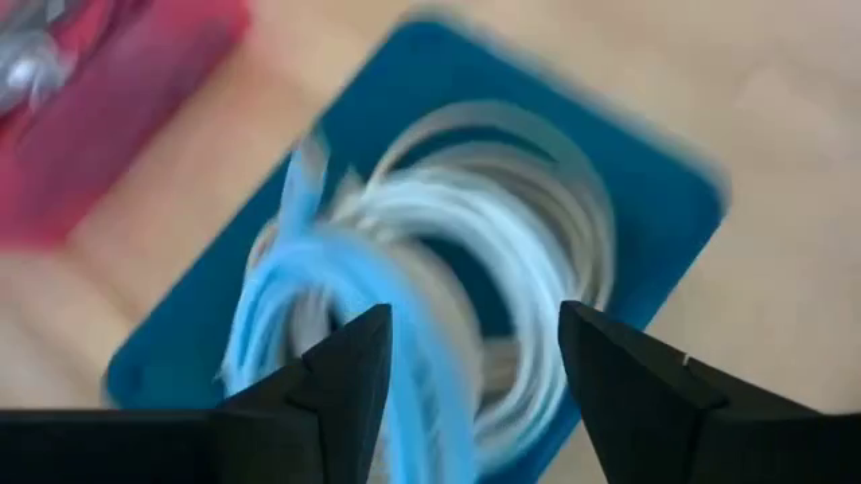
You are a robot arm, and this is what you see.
Q1. What lateral offset separates the blue tray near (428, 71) from the gripper's fingertips? Answer in a sentence.
A1. Seen from the wrist camera, the blue tray is offset from the fingertips by 1.3 centimetres to the left.

Q2. up or down in the picture so the gripper points at the blue tray
Answer in a sentence.
A2. In image space, the end effector points at the blue tray after moving up.

Q3. How far in the gripper's pointing direction does the blue tray lie beyond the fingertips? Answer in a sentence.
A3. Along the gripper's pointing direction, the blue tray lies ahead of the fingertips by 16.9 centimetres.

